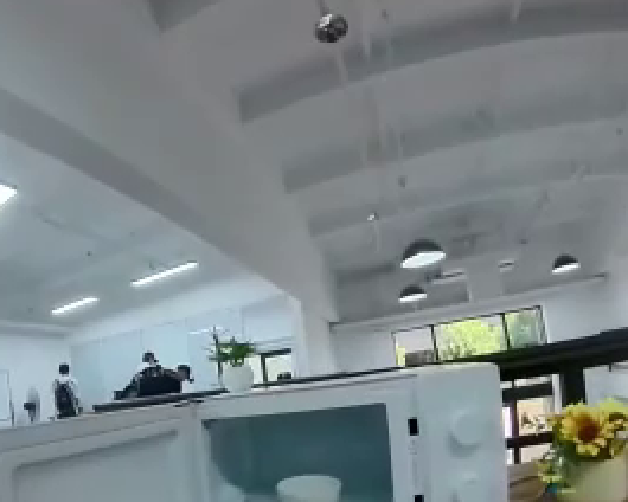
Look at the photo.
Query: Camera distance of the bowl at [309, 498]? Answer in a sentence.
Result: The bowl at [309, 498] is at a depth of 0.45 meters.
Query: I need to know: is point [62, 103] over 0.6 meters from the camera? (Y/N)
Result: Y
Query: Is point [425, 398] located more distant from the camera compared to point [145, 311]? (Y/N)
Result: N
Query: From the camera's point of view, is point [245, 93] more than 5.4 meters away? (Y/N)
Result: N
